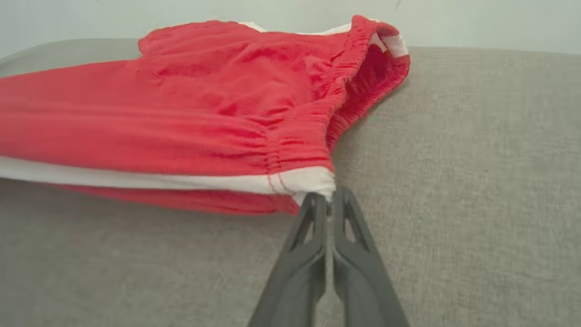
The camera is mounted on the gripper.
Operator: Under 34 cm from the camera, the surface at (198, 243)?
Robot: yes
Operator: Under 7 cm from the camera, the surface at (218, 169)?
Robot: no
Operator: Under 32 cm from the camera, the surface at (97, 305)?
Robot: yes
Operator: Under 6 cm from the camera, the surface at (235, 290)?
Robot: no
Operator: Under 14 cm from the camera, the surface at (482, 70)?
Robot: no
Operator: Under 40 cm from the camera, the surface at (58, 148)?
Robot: yes
